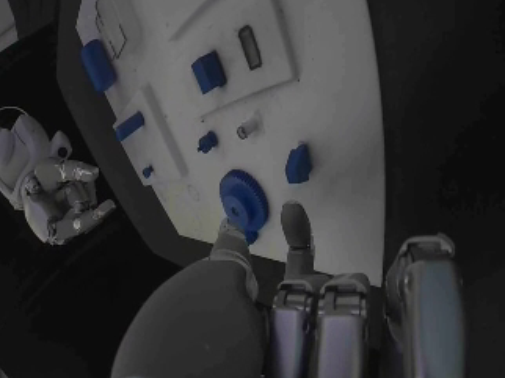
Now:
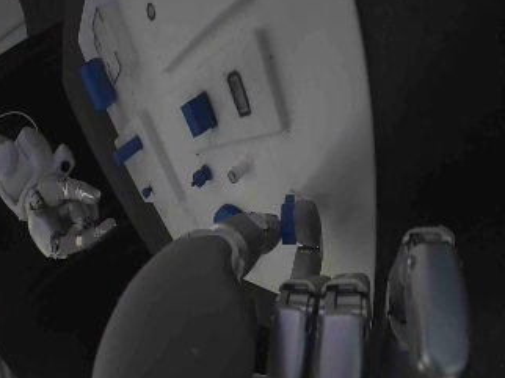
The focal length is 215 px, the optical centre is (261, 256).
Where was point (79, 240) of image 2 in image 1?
[77, 223]
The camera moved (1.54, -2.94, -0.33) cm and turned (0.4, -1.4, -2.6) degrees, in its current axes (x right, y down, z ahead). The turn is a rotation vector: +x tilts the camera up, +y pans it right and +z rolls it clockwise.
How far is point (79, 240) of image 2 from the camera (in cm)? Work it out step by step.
Match in image 1: (77, 223)
Lens distortion: too large to triangulate
Depth by eye ~ 25.3 cm
